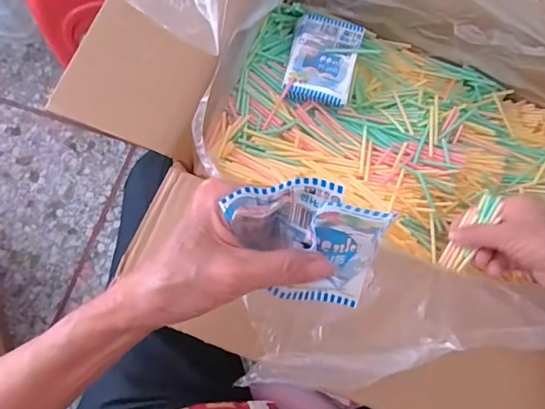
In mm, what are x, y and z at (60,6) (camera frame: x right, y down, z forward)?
(-362, -338, 786)

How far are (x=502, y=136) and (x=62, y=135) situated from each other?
100.1 centimetres

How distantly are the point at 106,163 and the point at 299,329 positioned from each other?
2.963 ft

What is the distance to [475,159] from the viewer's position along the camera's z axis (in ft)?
1.678

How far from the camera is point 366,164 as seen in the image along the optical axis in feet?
1.588

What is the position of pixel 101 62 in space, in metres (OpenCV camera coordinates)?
(-0.160, -0.132, 0.431)

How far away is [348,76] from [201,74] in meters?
0.164

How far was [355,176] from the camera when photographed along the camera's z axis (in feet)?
1.554

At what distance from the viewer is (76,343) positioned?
26.6 cm

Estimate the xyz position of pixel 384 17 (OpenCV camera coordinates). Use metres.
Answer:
(0.123, -0.206, 0.506)

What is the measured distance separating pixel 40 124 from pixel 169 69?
87.8 centimetres

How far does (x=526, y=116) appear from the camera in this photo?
22.07 inches

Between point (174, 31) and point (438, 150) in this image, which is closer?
point (174, 31)

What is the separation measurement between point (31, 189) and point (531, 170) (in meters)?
1.063

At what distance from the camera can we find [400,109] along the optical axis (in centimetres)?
52.3

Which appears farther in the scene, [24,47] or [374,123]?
[24,47]

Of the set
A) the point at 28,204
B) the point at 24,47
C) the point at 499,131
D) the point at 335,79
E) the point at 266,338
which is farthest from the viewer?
the point at 24,47

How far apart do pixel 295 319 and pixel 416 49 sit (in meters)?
0.366

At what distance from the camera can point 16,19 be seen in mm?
1178

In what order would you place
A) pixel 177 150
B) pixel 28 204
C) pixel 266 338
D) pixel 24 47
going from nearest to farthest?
pixel 266 338
pixel 177 150
pixel 28 204
pixel 24 47

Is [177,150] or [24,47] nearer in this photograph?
[177,150]

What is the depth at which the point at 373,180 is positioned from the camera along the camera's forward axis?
0.470 m

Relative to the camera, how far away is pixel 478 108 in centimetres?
54.2
